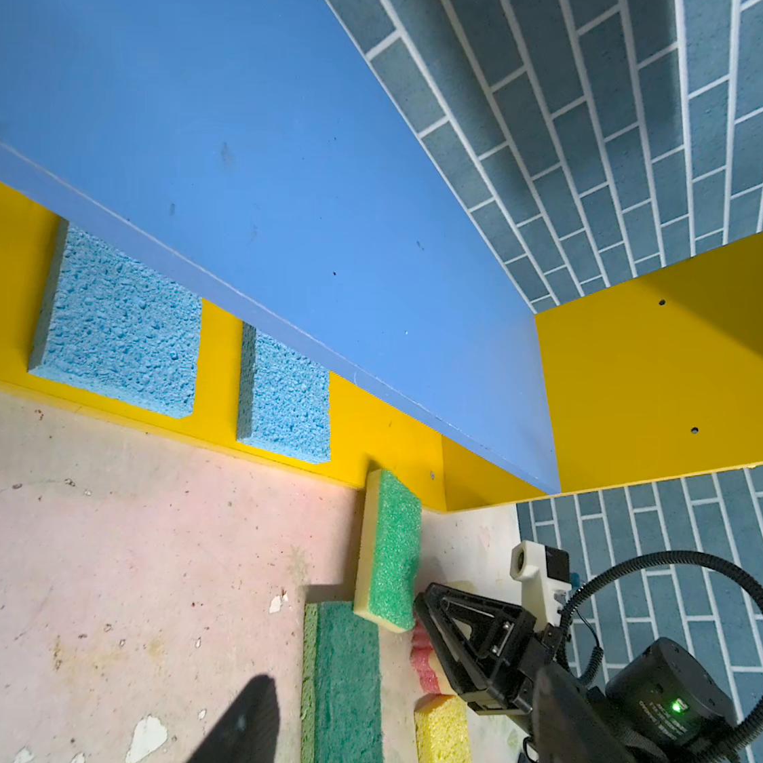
Prompt: Give the lateral move that would center the gripper on the light blue sponge at pixel (118, 331).
Response: left 14.5 centimeters

Prompt: how far do I still have to push forward to be even with the light blue sponge at pixel (118, 331)
Response: 17.5 centimeters

Prompt: In the image seen by the wrist camera, must the arm shift upward or downward to aim at the light blue sponge at pixel (118, 331)?
Response: up

Prompt: Determine the axial distance between the fingertips and the green-backed sponge at pixel (340, 639).
Response: 17.6 centimeters

